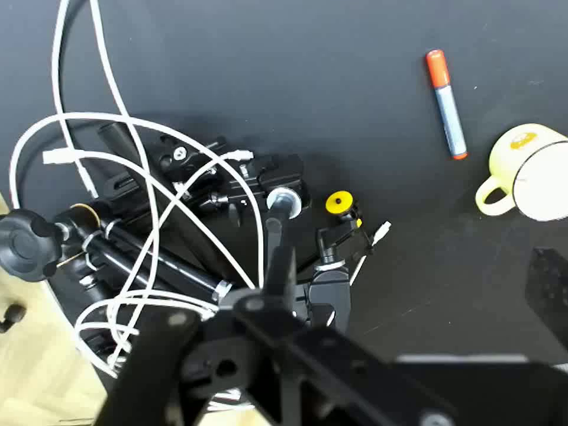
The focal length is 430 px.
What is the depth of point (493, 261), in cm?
61.8
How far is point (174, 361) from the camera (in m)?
0.09
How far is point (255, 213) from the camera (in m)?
0.49
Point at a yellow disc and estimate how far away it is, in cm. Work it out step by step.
Location: (339, 202)
Opposite edges: (326, 209), (351, 196)
Apparent size = sqrt((351 - 326)**2 + (209 - 196)**2) = 28 px
Actual size ~ 3.4 cm
Distance from the camera = focal length * actual size / apparent size = 430 * 3.4 / 28 = 52.2 cm
